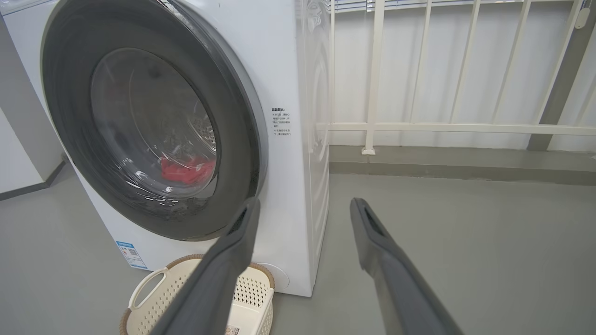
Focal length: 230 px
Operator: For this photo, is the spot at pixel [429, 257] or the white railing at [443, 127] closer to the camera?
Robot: The spot at pixel [429, 257].
